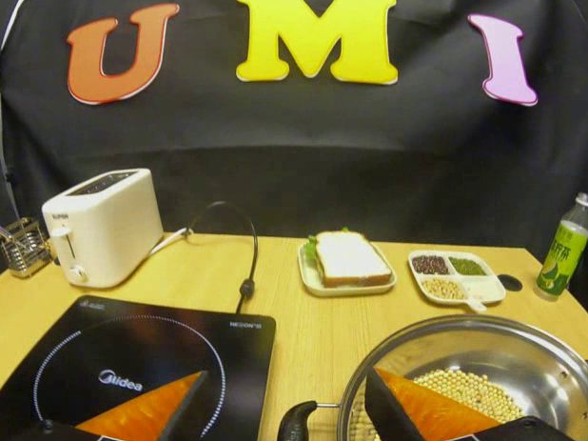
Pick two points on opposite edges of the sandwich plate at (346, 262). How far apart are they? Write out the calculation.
Real size ~ 13.3 cm
Opposite edges: (299, 267), (386, 259)
Size in pixels = sqrt((386 - 299)**2 + (267 - 259)**2) = 87 px
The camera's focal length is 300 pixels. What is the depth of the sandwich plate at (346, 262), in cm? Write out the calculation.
Distance = focal length * real size / size in pixels = 300 * 13.3 / 87 = 45.9 cm
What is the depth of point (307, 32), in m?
0.453
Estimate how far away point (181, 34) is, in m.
0.444
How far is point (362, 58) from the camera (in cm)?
47.7
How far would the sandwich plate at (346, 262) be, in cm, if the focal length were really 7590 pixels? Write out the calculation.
Distance = focal length * real size / size in pixels = 7590 * 13.3 / 87 = 1160.3 cm
